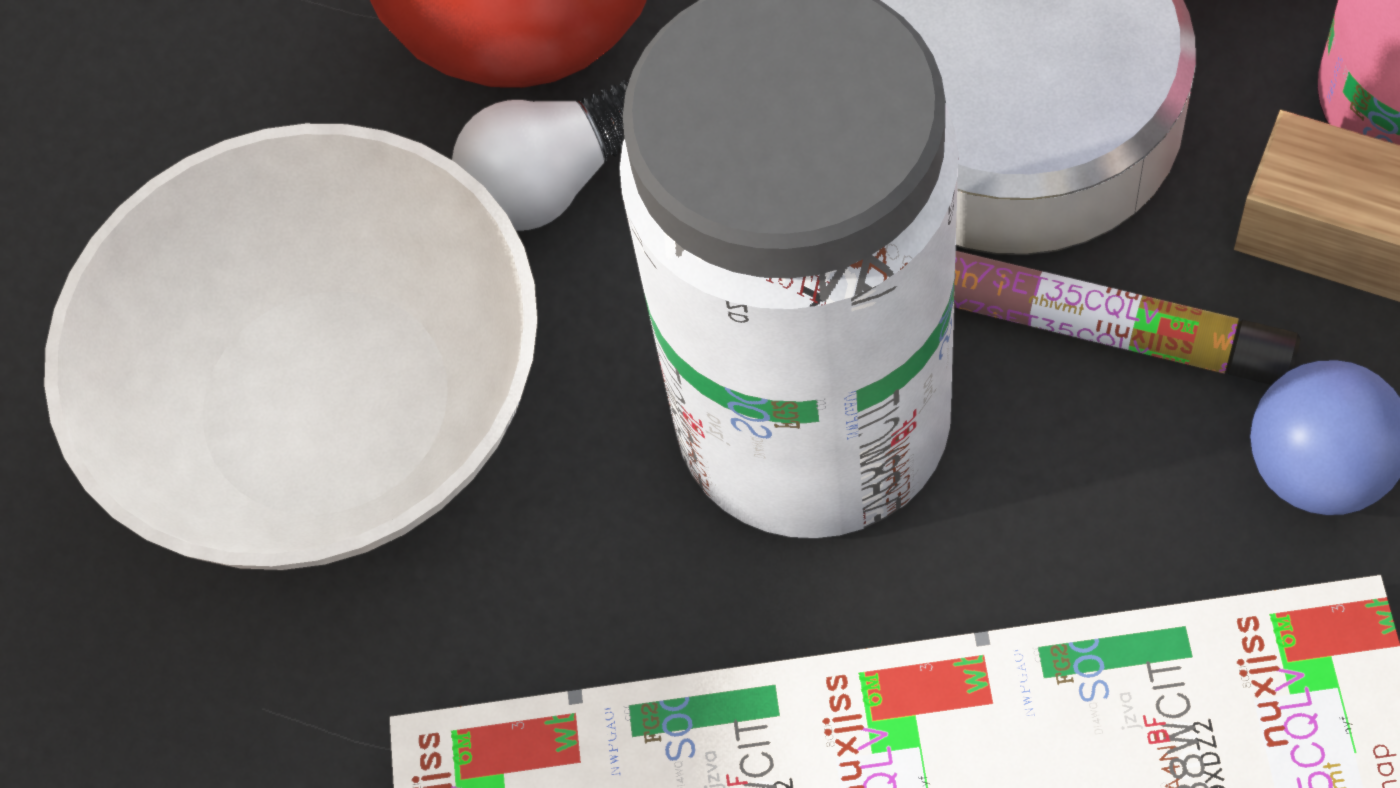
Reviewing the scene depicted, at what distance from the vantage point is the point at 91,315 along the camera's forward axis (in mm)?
538

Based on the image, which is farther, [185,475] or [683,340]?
[185,475]

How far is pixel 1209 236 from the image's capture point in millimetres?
557

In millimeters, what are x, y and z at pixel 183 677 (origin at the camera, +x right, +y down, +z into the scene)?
(-121, 66, 529)

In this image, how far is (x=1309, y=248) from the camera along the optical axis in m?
0.54

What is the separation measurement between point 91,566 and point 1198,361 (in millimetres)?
269

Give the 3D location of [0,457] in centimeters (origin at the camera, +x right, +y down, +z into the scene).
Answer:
(-17.3, 1.6, 55.9)

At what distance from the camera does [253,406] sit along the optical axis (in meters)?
0.56

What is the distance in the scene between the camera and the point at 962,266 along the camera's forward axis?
544 mm

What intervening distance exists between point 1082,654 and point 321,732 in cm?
17.4

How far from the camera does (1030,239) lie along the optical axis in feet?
1.80

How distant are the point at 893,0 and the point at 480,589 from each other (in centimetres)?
17.5

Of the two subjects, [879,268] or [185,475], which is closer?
[879,268]

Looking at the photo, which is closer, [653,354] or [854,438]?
[854,438]

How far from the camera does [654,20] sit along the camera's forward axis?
600mm

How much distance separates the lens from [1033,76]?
54.1cm

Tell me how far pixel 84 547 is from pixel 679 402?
0.16 metres
